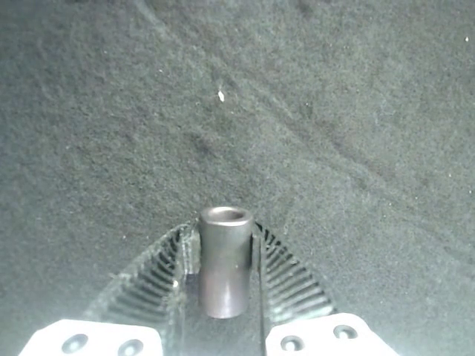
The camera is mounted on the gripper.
Give your best guess for how wide the upright dark sleeve is. Use a full sentence. Answer: To grasp the upright dark sleeve, the gripper must open about 18 millimeters.
From this vantage point, how far off is the upright dark sleeve? Use a full sentence. Answer: The upright dark sleeve lies at roughly 115 millimeters from the camera.
wondering how long the upright dark sleeve is
Use a full sentence. Answer: At full length, the upright dark sleeve measures close to 39 millimeters.
